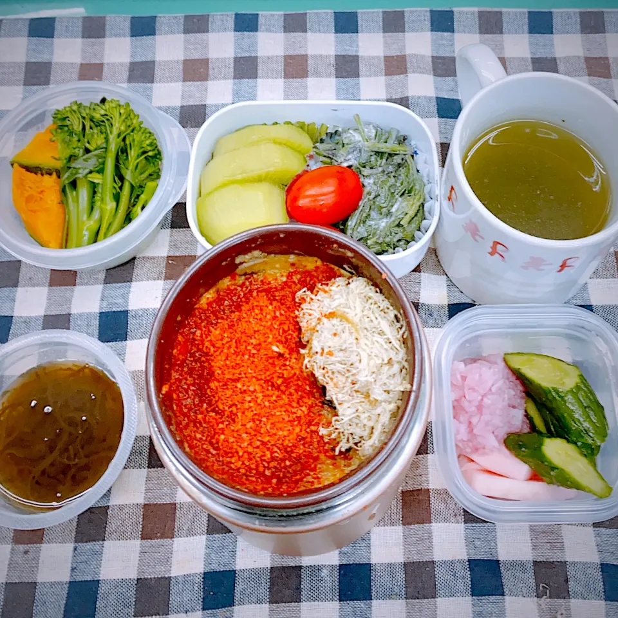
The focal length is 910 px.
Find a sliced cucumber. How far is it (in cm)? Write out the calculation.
Position in the image: (558, 463)
Opposite edges: (506, 436), (611, 491)
Apparent span = sqrt((611 - 506)**2 + (491 - 436)**2) = 119 px
True span ~ 4.3 cm
Depth = focal length * true span / apparent span = 910 * 4.3 / 119 = 32.9 cm
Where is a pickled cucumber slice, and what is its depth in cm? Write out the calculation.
Position in the image: (252, 167)
Opposite edges: (201, 177), (304, 158)
Apparent span = sqrt((304 - 201)**2 + (177 - 158)**2) = 105 px
True span ~ 4.3 cm
Depth = focal length * true span / apparent span = 910 * 4.3 / 105 = 37.3 cm
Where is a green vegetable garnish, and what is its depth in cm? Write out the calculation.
Position in the image: (103, 167)
Opposite edges: (100, 239), (107, 99)
Apparent span = sqrt((107 - 100)**2 + (239 - 99)**2) = 140 px
True span ~ 5.8 cm
Depth = focal length * true span / apparent span = 910 * 5.8 / 140 = 37.7 cm
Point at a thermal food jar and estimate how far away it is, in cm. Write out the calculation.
Position in the image: (324, 504)
Opposite edges: (264, 228), (318, 553)
Apparent span = sqrt((318 - 264)**2 + (553 - 228)**2) = 329 px
True span ~ 11.4 cm
Depth = focal length * true span / apparent span = 910 * 11.4 / 329 = 31.5 cm
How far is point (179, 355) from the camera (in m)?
0.325
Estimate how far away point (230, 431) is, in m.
0.315
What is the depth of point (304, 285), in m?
0.340
